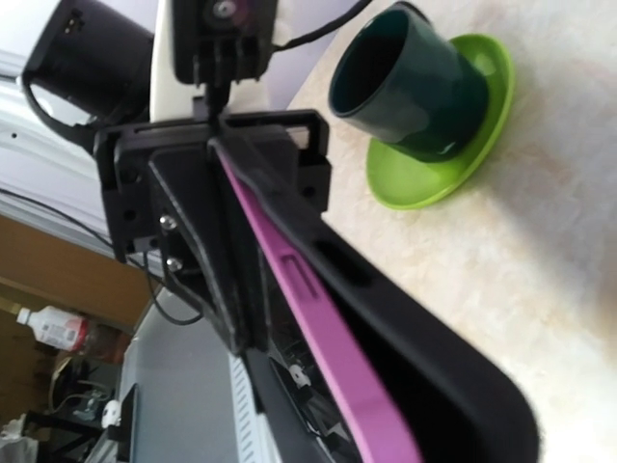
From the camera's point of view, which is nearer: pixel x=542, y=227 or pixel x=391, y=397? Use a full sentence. Of pixel x=542, y=227 and pixel x=391, y=397, the camera is closer to pixel x=391, y=397.
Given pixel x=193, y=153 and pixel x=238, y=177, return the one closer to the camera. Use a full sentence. Comparing pixel x=193, y=153 with pixel x=238, y=177, the nearer to the camera is pixel x=238, y=177.
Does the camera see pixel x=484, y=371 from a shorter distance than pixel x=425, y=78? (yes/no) yes
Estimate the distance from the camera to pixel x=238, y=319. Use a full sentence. The distance from the camera to pixel x=238, y=319 comes out to 149 mm.
